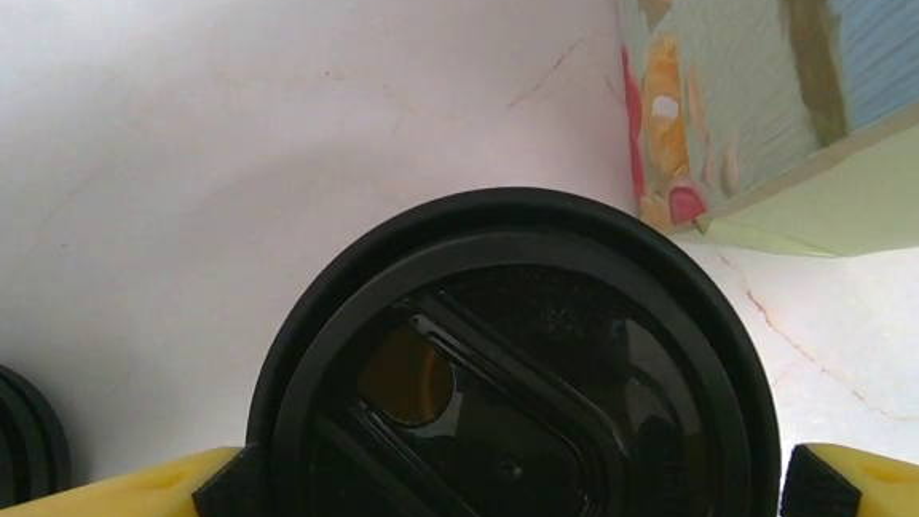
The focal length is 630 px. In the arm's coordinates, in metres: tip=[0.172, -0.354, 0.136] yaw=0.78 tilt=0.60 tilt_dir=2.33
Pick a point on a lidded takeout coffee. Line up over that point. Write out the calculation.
Lidded takeout coffee: at (514, 412)
Going straight down, the gripper lands at: (521, 464)
Gap right in the picture ≈ -0.001 m
Gap up in the picture ≈ 0.008 m
Picture right, in the arm's axes = (cos(yaw), sin(yaw)) = (cos(0.78), sin(0.78)) = (0.711, 0.703)
Picture up, in the arm's axes = (-sin(yaw), cos(yaw)) = (-0.703, 0.711)
Move = gap right × picture right + gap up × picture up = -0.001 × (0.711, 0.703) + 0.008 × (-0.703, 0.711) = (-0.006, 0.005) m
Target = tip + move = (0.172, -0.354) + (-0.006, 0.005) = (0.166, -0.349) m
Length of the move = √((-0.006)² + 0.005²) = 0.008 m
Already lined up (within 0.02 m)? 0.008 < 0.02, so yes
